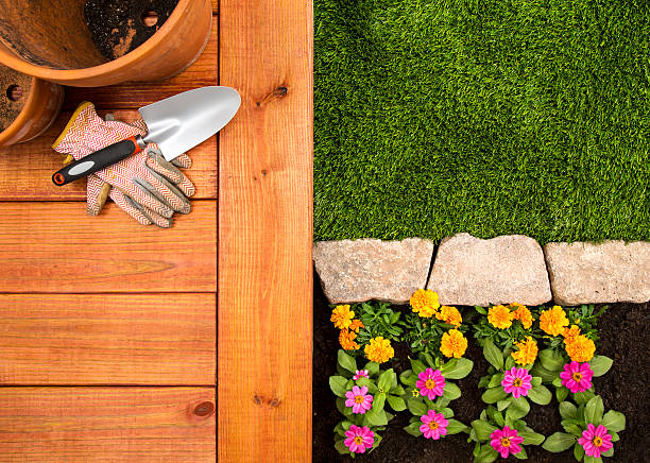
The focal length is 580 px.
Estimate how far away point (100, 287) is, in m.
0.912
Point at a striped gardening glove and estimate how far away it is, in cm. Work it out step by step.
Pixel: (129, 174)
Edge pixels: (68, 123), (186, 212)
Size in the image = sqrt((186 - 68)^2 + (212 - 123)^2) = 148 px
Actual size ≈ 22.5 cm
Depth = focal length * actual size / size in the image = 580 * 22.5 / 148 = 88.2 cm
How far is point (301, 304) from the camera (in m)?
0.899
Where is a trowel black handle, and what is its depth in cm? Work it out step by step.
Pixel: (99, 160)
Edge pixels: (52, 181), (142, 140)
Size in the image = sqrt((142 - 52)^2 + (181 - 140)^2) = 99 px
Actual size ≈ 14.5 cm
Depth = focal length * actual size / size in the image = 580 * 14.5 / 99 = 84.9 cm
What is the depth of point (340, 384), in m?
1.273
